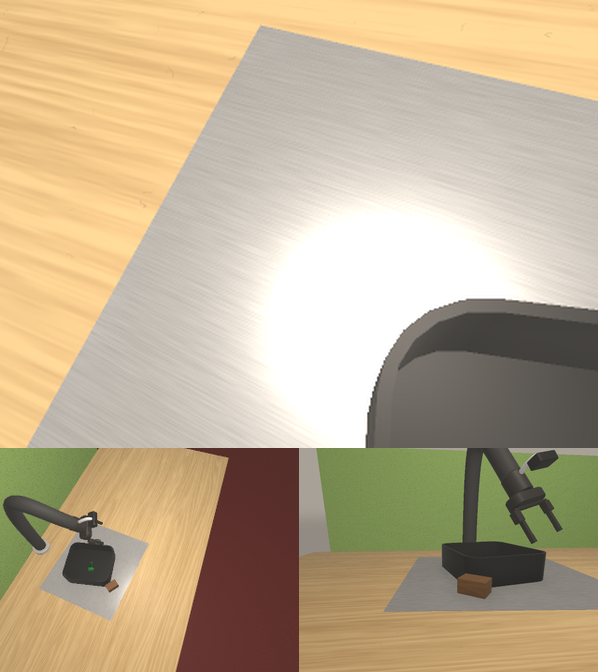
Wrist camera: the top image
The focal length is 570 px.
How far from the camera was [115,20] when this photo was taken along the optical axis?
349 millimetres

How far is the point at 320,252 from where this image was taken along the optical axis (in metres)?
0.280

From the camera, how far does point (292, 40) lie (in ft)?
1.088

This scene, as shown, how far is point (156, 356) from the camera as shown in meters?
0.263

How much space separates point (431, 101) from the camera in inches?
12.20

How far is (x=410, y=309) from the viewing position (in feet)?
0.882

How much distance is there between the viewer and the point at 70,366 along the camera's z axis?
0.263 m

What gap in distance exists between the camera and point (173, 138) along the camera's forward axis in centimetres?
31.1

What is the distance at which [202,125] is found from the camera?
0.313 meters
